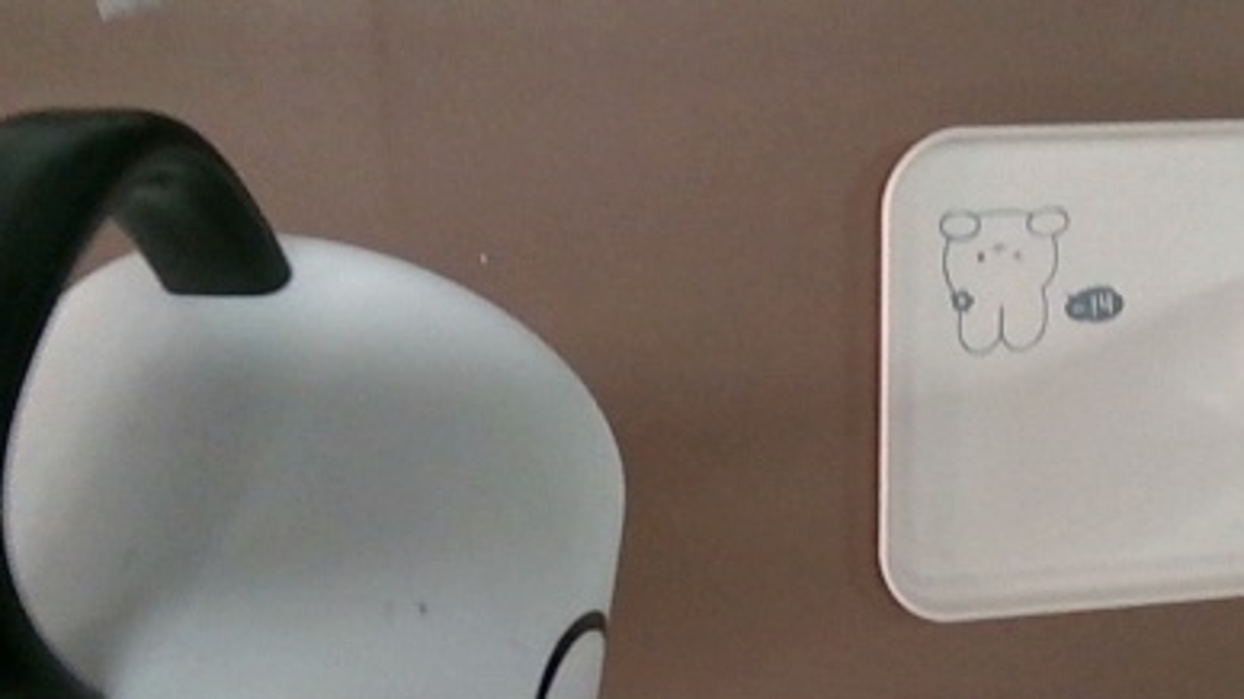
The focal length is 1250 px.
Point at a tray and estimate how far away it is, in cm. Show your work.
Position in the image: (1082, 437)
Opposite edges: (1193, 122), (1208, 596)
Size in the image = √((1208 - 1193)² + (596 - 122)²) = 474 px
True size ≈ 22.0 cm
Distance from the camera = focal length · true size / size in the image = 1250 · 22.0 / 474 = 58.0 cm
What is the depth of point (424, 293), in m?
0.153
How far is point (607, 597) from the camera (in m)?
0.164
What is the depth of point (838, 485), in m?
0.558
